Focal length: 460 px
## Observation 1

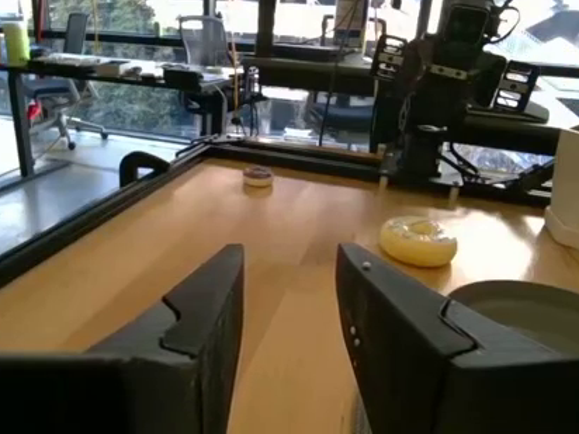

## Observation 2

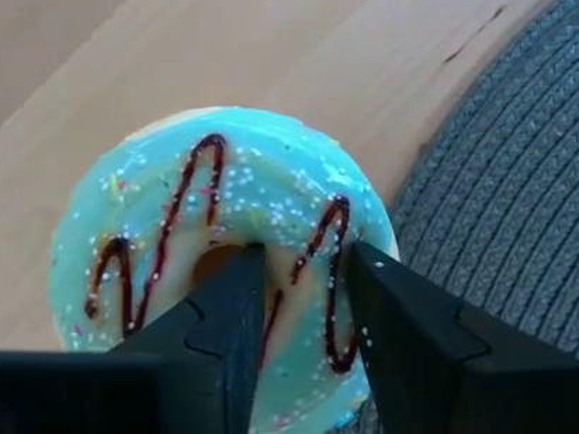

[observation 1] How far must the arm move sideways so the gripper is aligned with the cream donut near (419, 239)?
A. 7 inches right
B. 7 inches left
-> A.
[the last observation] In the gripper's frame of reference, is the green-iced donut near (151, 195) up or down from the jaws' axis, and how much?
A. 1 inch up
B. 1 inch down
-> A.
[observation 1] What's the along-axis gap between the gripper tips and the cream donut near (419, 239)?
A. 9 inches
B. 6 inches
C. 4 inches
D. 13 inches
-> D.
